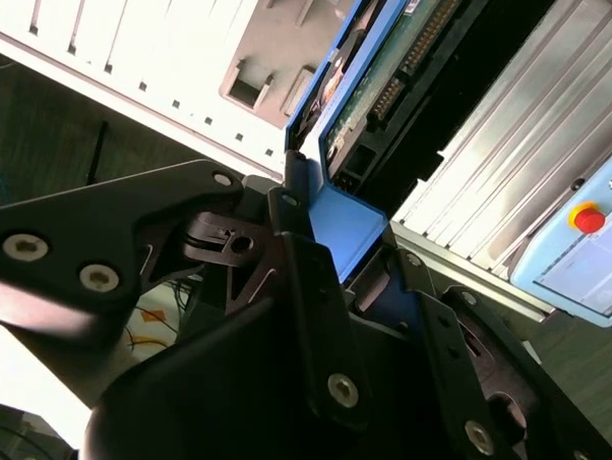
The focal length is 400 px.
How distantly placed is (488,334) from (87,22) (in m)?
0.478

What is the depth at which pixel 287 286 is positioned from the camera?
8.6 cm

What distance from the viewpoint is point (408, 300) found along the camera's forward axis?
0.111 meters

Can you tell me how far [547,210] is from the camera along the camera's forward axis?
53.2 cm

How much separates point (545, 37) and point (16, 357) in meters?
0.520

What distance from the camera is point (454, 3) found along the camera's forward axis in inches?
4.14

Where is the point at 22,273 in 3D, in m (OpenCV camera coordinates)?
(-0.045, 0.007, 0.063)

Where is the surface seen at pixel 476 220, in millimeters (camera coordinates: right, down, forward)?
(228, -13, 539)

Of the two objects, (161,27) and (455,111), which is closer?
(455,111)

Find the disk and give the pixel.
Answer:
(389, 70)

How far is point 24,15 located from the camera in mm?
407

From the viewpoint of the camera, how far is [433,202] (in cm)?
52.4

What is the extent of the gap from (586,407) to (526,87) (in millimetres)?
2290

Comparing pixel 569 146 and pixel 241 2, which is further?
pixel 569 146

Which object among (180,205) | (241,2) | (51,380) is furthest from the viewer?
(241,2)

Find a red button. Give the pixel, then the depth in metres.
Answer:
(587,218), 0.467 metres

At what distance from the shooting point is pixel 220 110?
46.1cm

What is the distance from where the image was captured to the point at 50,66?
431 mm

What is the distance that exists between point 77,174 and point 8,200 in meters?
0.312
